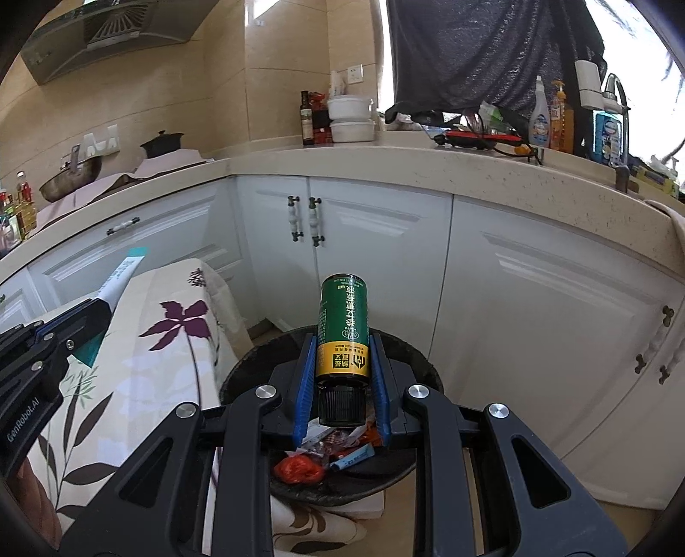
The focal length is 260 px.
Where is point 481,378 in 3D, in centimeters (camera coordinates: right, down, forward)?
(27.5, 20.5, 45.0)

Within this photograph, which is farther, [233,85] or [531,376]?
[233,85]

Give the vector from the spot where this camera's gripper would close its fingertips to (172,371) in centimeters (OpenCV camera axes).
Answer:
(-18.7, 6.7, 10.0)

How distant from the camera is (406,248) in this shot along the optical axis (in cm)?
46.9

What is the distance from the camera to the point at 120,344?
0.26 m

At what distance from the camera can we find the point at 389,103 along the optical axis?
0.95 m

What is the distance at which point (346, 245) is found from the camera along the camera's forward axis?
22.68 inches

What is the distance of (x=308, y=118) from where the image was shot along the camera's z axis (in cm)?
89.6

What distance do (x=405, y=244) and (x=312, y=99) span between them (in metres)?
0.80

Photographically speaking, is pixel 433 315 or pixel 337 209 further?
pixel 337 209

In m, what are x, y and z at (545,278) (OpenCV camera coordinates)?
(0.293, 0.003, 0.302)

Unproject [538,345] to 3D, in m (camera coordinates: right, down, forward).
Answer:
(0.321, 0.113, 0.338)

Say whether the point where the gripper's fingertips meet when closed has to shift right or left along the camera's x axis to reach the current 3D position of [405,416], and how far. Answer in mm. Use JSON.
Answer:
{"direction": "right", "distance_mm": 18}

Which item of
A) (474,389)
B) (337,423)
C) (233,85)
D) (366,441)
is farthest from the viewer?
(233,85)

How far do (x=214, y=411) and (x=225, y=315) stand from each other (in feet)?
1.79

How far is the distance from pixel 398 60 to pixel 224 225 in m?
0.99

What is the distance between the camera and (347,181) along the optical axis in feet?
1.61

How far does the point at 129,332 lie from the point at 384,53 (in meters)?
1.28

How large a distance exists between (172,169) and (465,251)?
84.7cm

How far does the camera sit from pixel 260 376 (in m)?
0.35

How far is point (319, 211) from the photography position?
0.59 m

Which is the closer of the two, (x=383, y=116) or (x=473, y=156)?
(x=473, y=156)

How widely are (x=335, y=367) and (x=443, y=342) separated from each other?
451 millimetres

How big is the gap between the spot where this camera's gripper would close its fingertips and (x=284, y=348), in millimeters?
278

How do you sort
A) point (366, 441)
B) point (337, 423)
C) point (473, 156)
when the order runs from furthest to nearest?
1. point (366, 441)
2. point (473, 156)
3. point (337, 423)

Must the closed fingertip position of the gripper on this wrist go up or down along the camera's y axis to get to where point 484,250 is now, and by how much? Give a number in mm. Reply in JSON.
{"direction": "up", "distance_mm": 76}

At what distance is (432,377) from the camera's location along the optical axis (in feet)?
0.97
